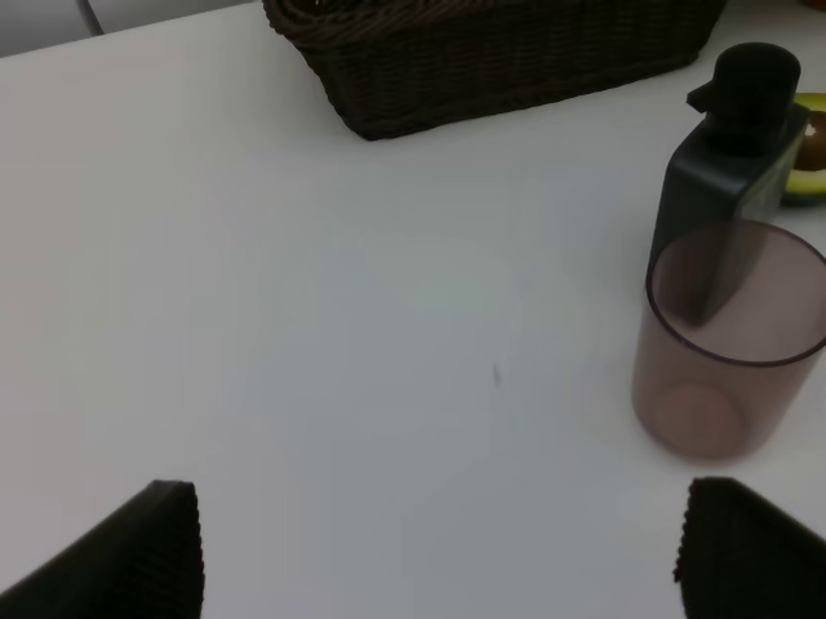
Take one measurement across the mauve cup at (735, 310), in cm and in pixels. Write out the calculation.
Actual size ~ 10.4 cm
Endpoints: (716, 456), (748, 222)
Size in the image = sqrt((748 - 716)**2 + (456 - 222)**2) = 236 px
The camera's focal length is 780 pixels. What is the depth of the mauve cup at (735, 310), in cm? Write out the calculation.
Depth = focal length * actual size / size in the image = 780 * 10.4 / 236 = 34.4 cm
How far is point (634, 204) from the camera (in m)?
0.46
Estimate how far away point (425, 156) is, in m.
0.49
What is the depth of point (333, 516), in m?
0.36
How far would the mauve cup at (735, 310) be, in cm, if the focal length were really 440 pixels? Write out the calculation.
Depth = focal length * actual size / size in the image = 440 * 10.4 / 236 = 19.4 cm
